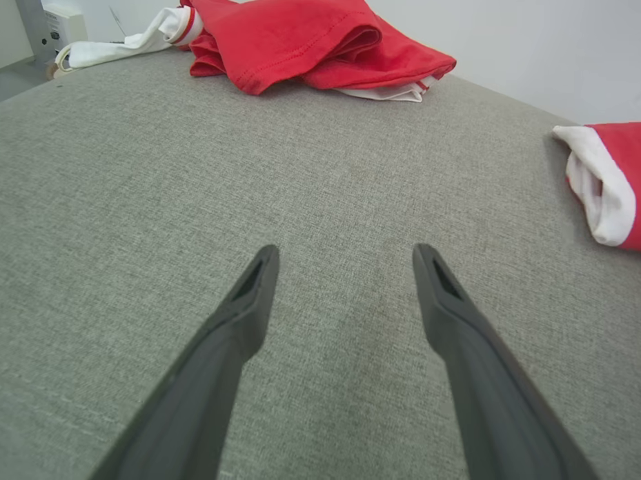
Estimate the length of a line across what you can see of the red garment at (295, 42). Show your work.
True size ≈ 18.8 cm
Edge pixels: (197, 38), (434, 50)
Size in pixels = sqrt((434 - 197)^2 + (50 - 38)^2) = 237 px
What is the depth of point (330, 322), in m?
0.147
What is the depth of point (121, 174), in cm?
17.5
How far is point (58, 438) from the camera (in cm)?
11.2
